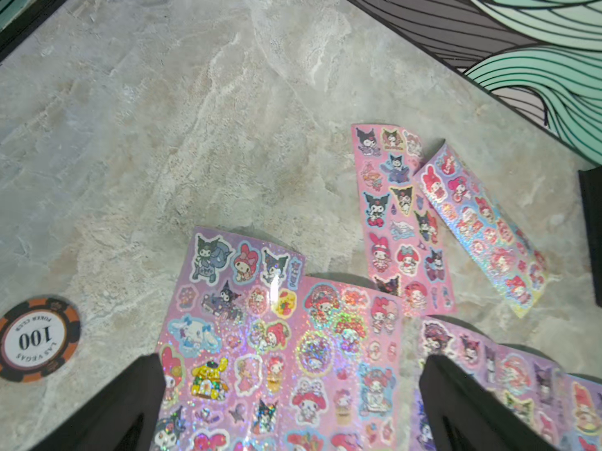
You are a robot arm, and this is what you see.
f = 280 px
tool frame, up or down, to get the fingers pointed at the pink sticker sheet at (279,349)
down

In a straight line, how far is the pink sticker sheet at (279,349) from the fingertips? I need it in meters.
0.108

